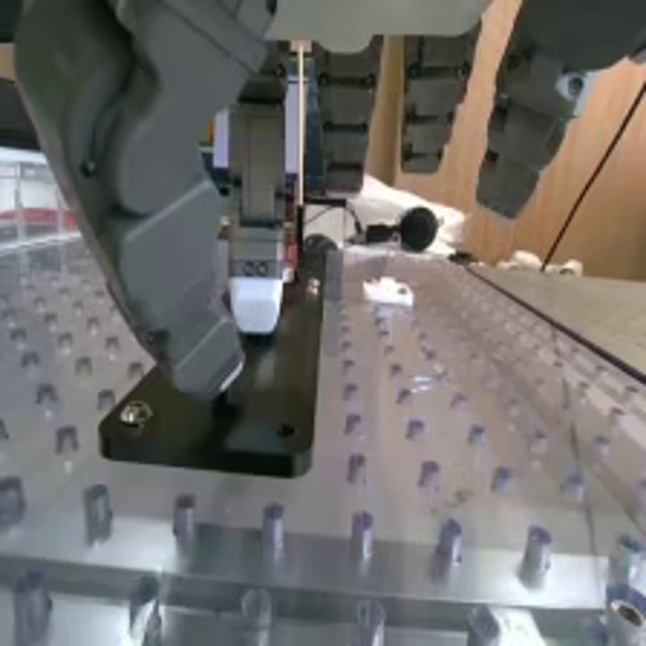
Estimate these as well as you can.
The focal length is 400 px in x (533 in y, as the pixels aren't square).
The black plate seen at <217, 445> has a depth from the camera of 12.4 cm.
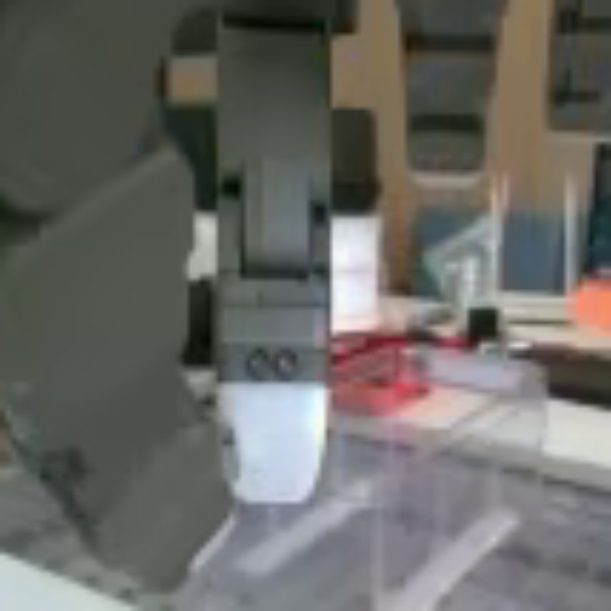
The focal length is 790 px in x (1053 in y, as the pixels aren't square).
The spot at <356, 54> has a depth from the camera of 335.3 cm.
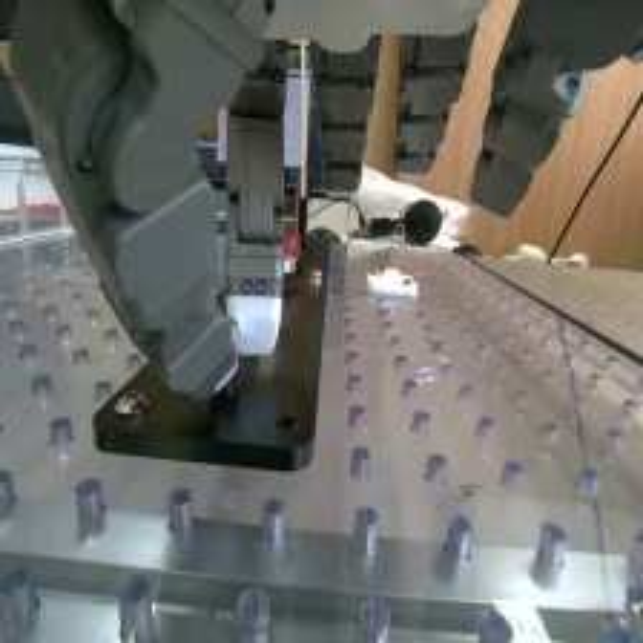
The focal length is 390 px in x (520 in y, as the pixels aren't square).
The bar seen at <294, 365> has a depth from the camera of 15.5 cm.
